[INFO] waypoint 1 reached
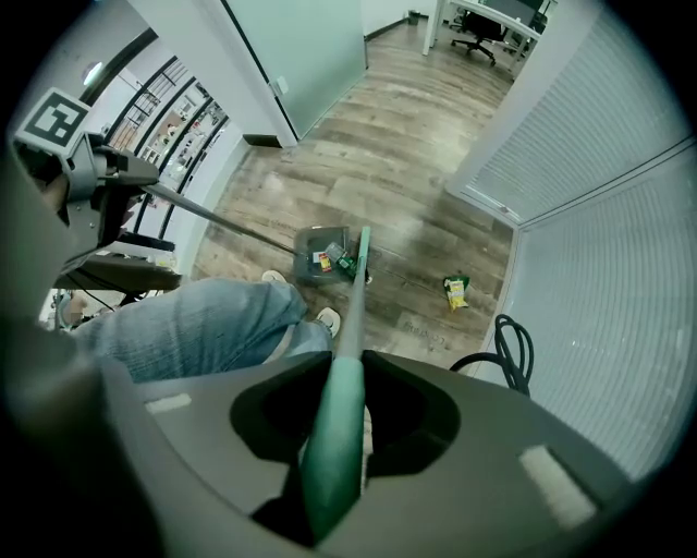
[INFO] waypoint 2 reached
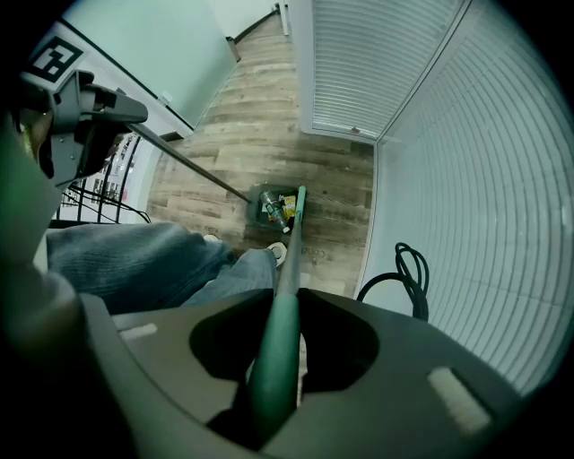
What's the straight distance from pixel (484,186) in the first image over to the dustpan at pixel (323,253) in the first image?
Roughly 83.1 centimeters

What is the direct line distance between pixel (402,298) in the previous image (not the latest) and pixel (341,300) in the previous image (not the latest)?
Roughly 28.2 centimeters

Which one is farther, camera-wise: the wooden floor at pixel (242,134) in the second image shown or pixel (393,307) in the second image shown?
The wooden floor at pixel (242,134) in the second image shown

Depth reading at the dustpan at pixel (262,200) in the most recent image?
Roughly 76.8 centimeters

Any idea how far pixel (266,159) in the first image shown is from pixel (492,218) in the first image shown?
Roughly 139.8 centimeters

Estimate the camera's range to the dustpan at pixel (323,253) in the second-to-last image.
Roughly 77.8 centimeters

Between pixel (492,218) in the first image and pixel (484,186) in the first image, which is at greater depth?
Pixel (492,218) in the first image

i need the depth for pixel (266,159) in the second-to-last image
Roughly 87.7 centimeters

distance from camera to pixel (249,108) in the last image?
Roughly 82.7 centimeters

